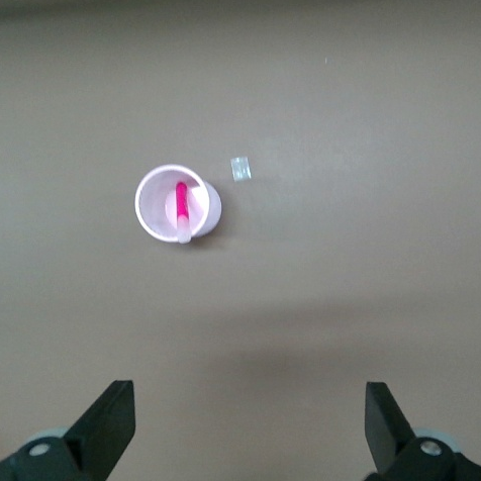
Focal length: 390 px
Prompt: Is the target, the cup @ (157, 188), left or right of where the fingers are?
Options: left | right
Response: left

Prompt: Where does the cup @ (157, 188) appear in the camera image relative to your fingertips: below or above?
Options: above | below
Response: above

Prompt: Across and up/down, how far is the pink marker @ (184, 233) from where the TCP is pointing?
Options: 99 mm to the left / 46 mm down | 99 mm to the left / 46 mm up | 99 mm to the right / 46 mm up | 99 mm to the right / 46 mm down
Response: 99 mm to the left / 46 mm up

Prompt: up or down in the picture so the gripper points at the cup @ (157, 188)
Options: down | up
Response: up

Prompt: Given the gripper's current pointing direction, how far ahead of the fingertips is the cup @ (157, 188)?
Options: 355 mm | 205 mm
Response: 355 mm

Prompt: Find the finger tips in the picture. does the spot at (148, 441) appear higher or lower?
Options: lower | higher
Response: lower

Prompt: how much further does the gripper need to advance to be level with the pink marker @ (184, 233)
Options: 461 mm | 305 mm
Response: 305 mm

